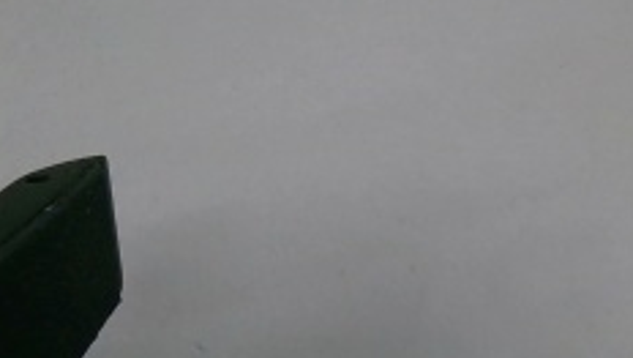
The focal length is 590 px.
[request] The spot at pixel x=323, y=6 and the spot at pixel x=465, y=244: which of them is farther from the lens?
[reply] spot at pixel x=323, y=6
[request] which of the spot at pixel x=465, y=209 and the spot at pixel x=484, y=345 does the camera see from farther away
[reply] spot at pixel x=465, y=209
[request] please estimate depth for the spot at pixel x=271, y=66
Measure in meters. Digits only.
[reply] 0.179
